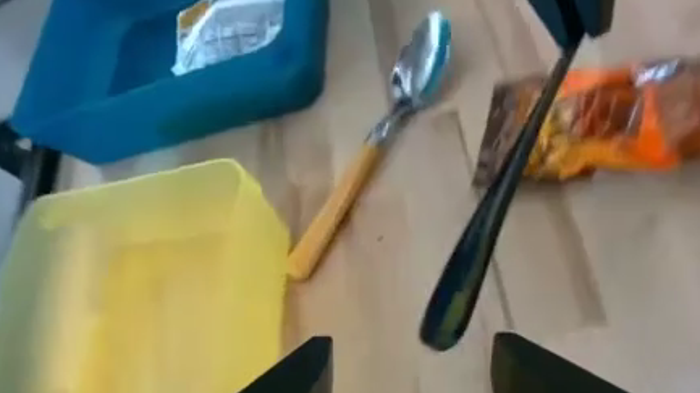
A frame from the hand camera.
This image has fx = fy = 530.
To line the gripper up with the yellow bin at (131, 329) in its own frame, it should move 17.7 centimeters left and 11.5 centimeters down.
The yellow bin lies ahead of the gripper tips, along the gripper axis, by 23.6 centimeters.
